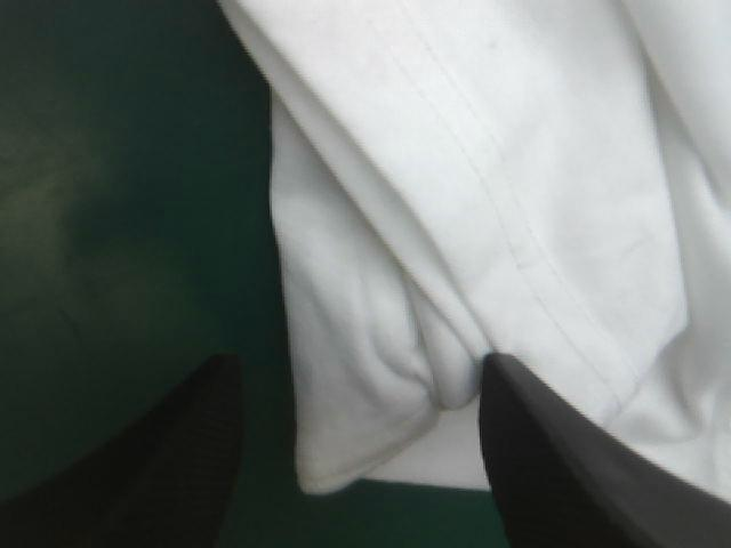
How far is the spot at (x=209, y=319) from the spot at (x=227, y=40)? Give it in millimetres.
roughly 61 millimetres
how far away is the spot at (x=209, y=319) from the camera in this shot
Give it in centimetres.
roughly 13.0 centimetres
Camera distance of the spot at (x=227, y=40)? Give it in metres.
roughly 0.109 metres
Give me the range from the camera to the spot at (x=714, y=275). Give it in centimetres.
roughly 13.3 centimetres
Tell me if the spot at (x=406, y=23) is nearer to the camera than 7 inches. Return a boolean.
true
